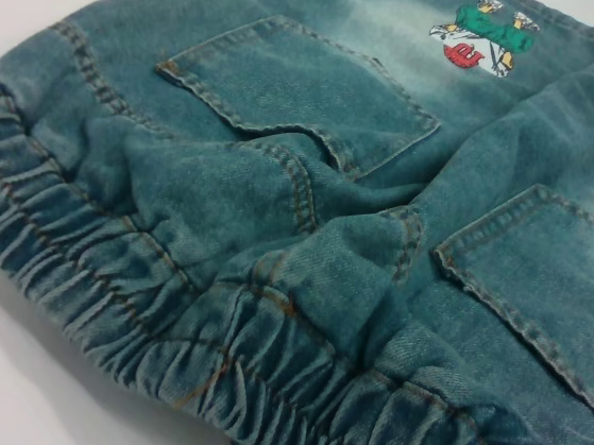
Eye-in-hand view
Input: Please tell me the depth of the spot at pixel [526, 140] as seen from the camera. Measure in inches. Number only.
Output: 13.9
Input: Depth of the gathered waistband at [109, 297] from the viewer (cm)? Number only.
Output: 21.5
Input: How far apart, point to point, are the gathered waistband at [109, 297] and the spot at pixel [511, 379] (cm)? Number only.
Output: 15.6
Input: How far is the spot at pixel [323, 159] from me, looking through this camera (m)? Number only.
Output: 0.296
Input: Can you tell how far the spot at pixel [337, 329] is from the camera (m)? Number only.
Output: 0.224
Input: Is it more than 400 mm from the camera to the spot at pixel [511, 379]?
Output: no
